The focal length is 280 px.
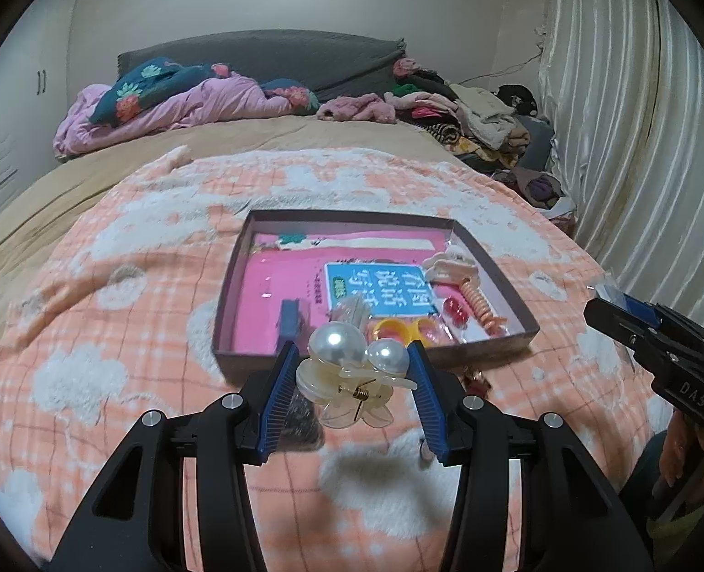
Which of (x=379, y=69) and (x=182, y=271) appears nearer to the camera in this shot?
(x=182, y=271)

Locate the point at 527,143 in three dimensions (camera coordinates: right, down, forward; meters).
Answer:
(1.177, -0.948, 1.431)

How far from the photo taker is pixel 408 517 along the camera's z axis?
0.144 meters

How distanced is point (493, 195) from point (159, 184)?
0.795 m

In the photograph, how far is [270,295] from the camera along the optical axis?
284mm

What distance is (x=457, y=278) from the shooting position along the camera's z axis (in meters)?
0.326

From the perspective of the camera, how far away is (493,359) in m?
0.255

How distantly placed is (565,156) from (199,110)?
2183 millimetres

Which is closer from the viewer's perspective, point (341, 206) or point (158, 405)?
point (158, 405)

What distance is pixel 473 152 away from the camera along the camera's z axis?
1.484 meters

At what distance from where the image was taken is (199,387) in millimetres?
193

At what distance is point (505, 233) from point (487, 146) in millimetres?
1357

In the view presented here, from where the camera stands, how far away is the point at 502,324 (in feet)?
0.908

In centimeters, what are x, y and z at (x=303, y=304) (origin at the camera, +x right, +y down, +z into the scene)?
(-4.9, 1.9, 28.0)

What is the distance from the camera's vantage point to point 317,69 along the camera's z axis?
1.505 m

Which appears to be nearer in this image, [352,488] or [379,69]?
[352,488]

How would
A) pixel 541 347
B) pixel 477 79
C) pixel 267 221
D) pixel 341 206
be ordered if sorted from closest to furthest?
pixel 541 347 < pixel 267 221 < pixel 341 206 < pixel 477 79

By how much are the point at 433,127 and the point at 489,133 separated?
14.31 inches

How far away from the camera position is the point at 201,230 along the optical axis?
34.9 centimetres

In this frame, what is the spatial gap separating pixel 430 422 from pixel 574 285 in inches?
18.51

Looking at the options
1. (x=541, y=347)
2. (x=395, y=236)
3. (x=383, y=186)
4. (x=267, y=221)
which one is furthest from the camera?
(x=383, y=186)

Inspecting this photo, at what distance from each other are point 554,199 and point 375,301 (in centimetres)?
156.2

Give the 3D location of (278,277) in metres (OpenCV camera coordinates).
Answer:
(-0.081, -0.010, 0.305)
